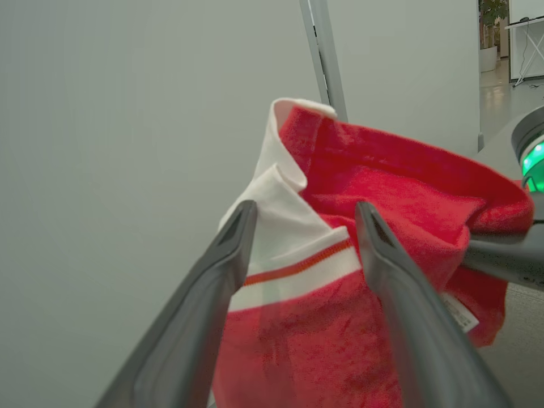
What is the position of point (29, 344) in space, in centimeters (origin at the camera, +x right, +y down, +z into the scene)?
(-36.8, 21.3, 43.4)

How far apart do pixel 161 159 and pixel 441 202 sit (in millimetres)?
473

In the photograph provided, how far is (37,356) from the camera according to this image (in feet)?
1.451

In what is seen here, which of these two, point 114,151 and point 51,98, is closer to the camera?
point 51,98

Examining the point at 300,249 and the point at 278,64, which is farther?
the point at 278,64

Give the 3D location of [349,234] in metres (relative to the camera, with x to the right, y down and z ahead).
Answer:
(0.033, 0.013, 0.113)

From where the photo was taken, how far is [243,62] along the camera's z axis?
0.550 meters

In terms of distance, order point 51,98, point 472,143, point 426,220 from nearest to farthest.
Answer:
point 426,220
point 51,98
point 472,143

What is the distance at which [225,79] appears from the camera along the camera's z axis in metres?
0.536

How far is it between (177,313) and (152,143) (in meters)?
0.472

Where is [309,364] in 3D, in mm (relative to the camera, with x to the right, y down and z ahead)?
(17, 70, 119)

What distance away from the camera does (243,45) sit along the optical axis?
1.781 feet

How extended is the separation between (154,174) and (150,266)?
165 millimetres

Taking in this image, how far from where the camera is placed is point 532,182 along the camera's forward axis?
139 mm

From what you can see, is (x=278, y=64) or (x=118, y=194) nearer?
(x=118, y=194)

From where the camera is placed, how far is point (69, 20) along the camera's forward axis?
0.383 metres

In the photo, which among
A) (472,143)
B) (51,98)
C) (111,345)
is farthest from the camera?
(472,143)

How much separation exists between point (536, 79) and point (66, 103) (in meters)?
4.570

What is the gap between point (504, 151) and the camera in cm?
73.0

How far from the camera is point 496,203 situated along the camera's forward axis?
0.108 metres

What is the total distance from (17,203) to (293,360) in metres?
0.461

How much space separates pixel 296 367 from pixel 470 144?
1.550 metres

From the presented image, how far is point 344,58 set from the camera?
0.707m
